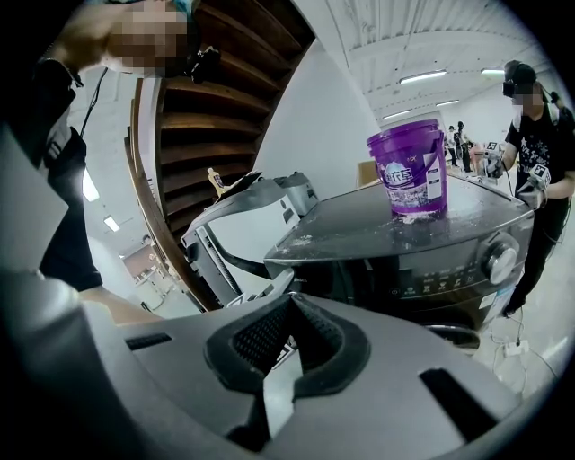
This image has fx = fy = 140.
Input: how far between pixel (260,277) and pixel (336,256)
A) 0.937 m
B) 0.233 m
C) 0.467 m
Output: C)
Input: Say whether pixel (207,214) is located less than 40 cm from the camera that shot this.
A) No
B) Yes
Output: A)
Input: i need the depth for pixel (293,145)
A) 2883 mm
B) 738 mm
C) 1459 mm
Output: C)
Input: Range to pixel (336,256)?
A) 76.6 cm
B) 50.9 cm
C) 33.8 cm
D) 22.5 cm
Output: D)
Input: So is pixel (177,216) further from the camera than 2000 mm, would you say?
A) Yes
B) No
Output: B)
